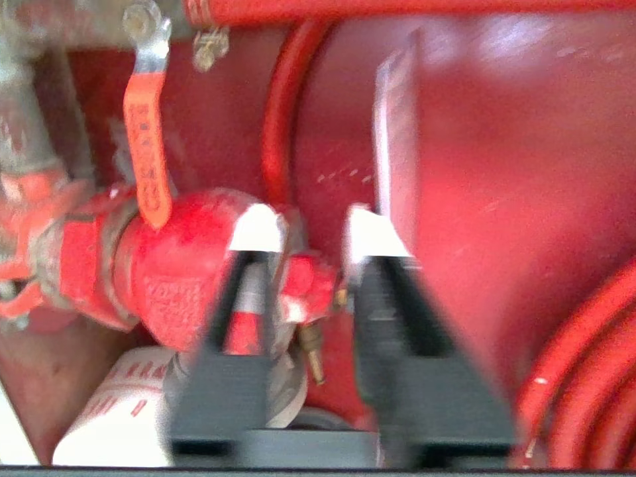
Give me the depth of pixel column 407, row 150.
[a] 23in
[b] 5in
[c] 11in
-> [c]
I need to know which is nearer the camera, pixel column 32, row 175 or pixel column 234, row 22.
[a] pixel column 234, row 22
[b] pixel column 32, row 175
-> [a]
Pick the farther one: pixel column 176, row 85 or pixel column 575, row 156.
[a] pixel column 575, row 156
[b] pixel column 176, row 85
-> [b]
depth from camera for pixel column 338, row 60
[a] 4in
[b] 10in
[c] 6in
-> [b]
What's the depth to pixel column 562, row 203?
[a] 11in
[b] 7in
-> [a]
Please estimate how far pixel column 32, row 175 lies from pixel column 407, row 150.
[a] 7in
[b] 9in
-> [b]
